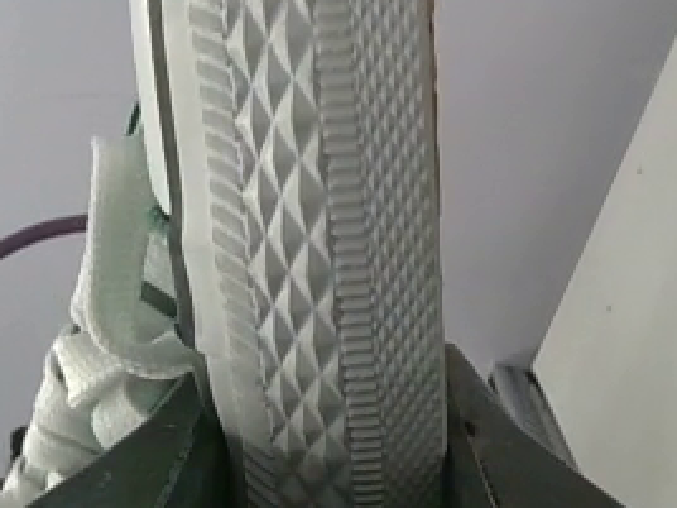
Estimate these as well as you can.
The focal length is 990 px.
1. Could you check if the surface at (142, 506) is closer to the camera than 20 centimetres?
yes
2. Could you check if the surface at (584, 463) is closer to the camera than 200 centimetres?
yes
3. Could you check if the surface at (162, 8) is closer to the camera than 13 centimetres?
yes
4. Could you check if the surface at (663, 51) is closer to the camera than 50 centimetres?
no
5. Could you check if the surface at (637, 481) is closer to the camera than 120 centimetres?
yes
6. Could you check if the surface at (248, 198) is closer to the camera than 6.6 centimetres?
no
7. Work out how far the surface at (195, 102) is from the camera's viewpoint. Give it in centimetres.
approx. 9.7 centimetres
